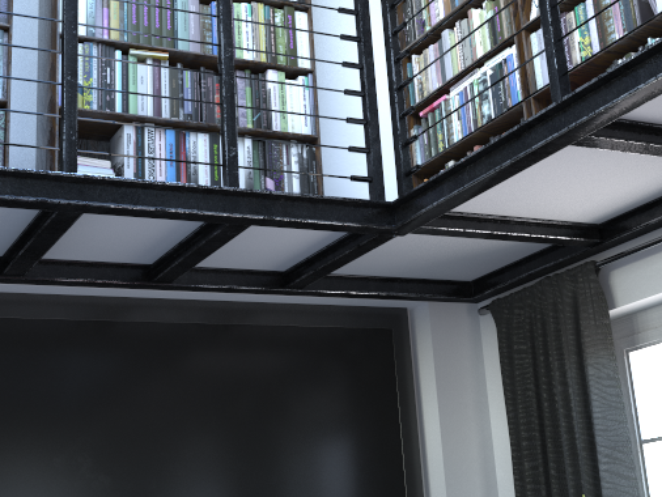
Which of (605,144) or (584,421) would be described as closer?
(605,144)

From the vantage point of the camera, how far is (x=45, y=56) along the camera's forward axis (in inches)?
170

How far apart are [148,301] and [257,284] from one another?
1.37 ft

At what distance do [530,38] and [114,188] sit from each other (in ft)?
5.85

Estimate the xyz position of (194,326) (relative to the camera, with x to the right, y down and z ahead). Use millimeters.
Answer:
(-528, 299, 4562)

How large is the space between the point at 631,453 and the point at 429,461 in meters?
1.03

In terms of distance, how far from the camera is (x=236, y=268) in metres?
4.48

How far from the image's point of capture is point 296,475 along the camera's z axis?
459cm

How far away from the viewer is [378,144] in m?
3.90

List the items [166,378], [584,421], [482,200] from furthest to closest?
[166,378] → [584,421] → [482,200]

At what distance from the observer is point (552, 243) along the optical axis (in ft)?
13.8

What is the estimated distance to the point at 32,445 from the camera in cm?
417

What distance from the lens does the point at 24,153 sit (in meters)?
4.31

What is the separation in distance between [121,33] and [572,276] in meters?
1.91

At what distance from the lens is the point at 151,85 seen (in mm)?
4302

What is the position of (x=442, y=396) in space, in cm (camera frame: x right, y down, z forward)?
(47, 61, 484)

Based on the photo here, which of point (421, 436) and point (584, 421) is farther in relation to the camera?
point (421, 436)

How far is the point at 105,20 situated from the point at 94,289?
1.00m

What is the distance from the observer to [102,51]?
4.25 m

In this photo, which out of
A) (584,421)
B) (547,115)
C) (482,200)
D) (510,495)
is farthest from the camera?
(510,495)

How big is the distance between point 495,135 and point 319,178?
2.44ft

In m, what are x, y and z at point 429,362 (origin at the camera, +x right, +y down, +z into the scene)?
(0.42, 0.48, 4.90)

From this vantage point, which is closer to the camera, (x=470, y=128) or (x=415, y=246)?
(x=415, y=246)
